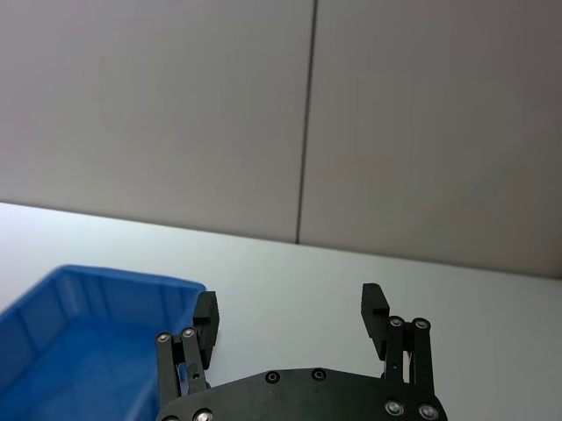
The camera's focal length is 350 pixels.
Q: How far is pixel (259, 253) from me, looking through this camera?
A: 562 millimetres.
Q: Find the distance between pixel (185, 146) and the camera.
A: 562 millimetres.
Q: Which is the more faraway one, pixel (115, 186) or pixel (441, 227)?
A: Pixel (115, 186).
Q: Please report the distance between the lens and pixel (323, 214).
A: 568 millimetres.
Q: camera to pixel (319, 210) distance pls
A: 566 millimetres.
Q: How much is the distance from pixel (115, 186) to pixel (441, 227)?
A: 558 millimetres.
